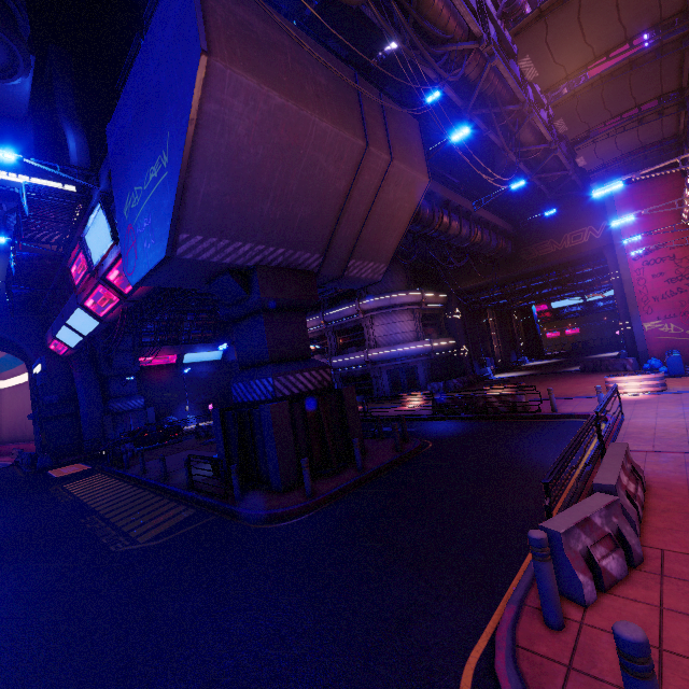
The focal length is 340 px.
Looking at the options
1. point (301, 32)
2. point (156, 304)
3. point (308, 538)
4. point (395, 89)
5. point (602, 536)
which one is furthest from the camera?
point (156, 304)

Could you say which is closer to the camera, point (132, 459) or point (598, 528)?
point (598, 528)

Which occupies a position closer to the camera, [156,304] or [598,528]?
[598,528]

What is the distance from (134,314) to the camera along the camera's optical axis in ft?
88.4

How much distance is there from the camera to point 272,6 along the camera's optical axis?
10.4 meters

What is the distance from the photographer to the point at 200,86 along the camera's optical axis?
26.0 ft

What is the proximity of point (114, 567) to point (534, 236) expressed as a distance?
109ft

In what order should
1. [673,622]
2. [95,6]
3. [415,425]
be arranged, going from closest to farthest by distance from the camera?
1. [673,622]
2. [415,425]
3. [95,6]

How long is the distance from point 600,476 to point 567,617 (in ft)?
8.66

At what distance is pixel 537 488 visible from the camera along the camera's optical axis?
27.4 ft

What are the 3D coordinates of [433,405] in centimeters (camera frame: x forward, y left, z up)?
(1973, -509, -348)

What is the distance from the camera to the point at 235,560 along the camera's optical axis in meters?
7.32

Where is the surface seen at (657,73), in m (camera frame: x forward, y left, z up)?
(13.24, -12.02, 10.41)

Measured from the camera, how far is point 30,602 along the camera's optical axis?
23.0ft

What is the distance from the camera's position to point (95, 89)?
49.9 m

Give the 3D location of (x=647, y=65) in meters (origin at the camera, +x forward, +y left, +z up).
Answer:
(12.20, -10.73, 9.89)

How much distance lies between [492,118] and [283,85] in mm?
10587

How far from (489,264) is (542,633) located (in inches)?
1130

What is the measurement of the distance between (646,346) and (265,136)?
26804 mm

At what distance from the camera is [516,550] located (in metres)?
6.04

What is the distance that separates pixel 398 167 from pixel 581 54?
22.7ft

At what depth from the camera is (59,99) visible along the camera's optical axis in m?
40.6

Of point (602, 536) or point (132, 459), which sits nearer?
point (602, 536)
